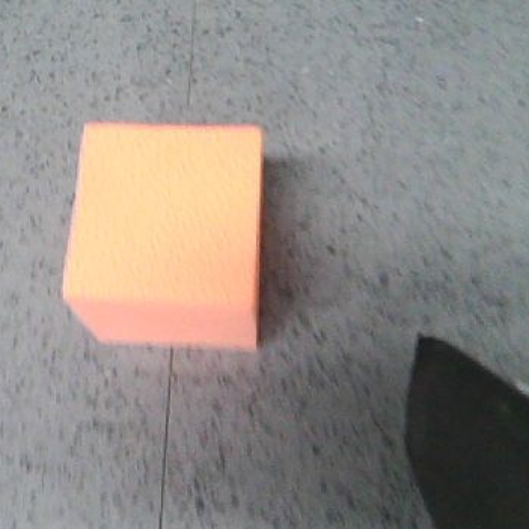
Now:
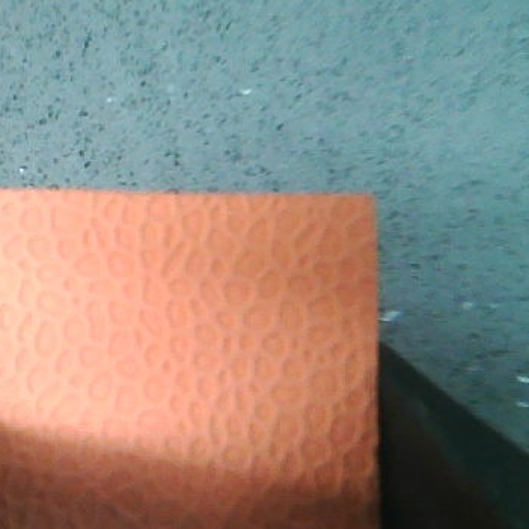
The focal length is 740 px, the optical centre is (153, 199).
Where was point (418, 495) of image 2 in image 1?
on the gripper
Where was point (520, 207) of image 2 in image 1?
[67, 65]
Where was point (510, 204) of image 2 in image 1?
[60, 65]
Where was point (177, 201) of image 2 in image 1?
moved
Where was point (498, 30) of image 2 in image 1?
out of view
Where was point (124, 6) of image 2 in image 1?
out of view
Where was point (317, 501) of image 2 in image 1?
out of view
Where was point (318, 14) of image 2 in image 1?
out of view
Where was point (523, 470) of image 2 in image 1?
on the gripper
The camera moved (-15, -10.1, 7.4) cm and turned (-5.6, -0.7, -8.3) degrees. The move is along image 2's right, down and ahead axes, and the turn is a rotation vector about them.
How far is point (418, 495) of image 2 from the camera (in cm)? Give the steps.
Match in image 1: it moves with the camera, so can't triangulate
Depth by eye ~ 8.7 cm
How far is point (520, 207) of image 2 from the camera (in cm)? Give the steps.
Match in image 1: (67, 65)
Lens distortion: small
Corrected for the turn = (67, 65) rotated by (5.6, 0.7, 8.3) degrees = (100, -22)
Parallax in x = 100 - 520 = -420 px
Pixels from centre = 100 - 153 = -53 px
Depth = (focal length * move right - pixels from centre * move ahead) / parallax = (740 * (-15) - (-53) * 7.4) / (-420) = (-11100 - (-392.2)) / (-420) = -10707.8 / (-420) = 25.5 cm
